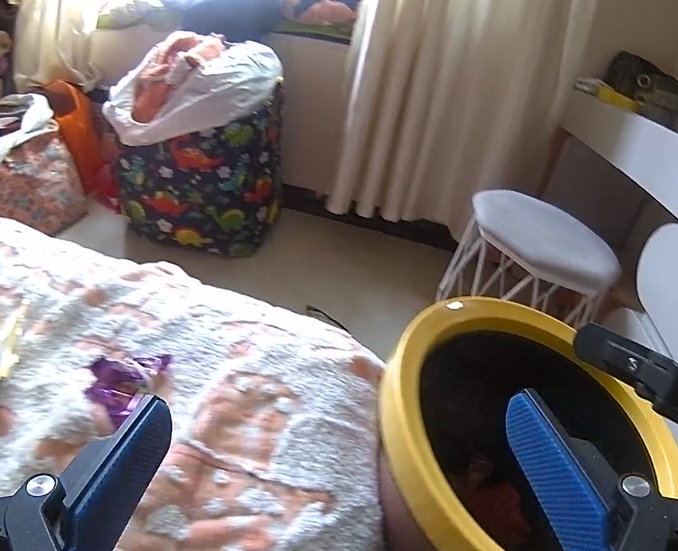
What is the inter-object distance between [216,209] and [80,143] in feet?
2.205

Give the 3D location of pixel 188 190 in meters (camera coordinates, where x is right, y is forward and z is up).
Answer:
(-0.400, 1.038, 0.229)

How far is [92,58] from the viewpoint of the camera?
1.272 m

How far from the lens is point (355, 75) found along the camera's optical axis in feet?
3.574

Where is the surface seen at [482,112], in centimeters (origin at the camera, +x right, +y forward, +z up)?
(43.5, 113.5, 49.8)

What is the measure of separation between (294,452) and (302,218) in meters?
1.285

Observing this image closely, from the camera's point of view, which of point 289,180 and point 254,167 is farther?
point 289,180

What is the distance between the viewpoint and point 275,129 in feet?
3.742

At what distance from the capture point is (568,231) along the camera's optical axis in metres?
0.783

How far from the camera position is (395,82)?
1.080 meters

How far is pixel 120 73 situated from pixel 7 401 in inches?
61.46

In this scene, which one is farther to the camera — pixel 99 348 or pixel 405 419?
pixel 99 348

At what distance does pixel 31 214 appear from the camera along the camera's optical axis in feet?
3.299

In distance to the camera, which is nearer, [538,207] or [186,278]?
[186,278]

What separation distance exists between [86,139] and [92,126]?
0.072m

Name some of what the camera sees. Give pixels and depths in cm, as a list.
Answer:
- bedspread [234,465]: 20.7 cm
- purple wrapper [127,385]: 20.1 cm

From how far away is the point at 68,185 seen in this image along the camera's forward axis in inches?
45.36

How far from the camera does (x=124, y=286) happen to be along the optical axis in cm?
29.8
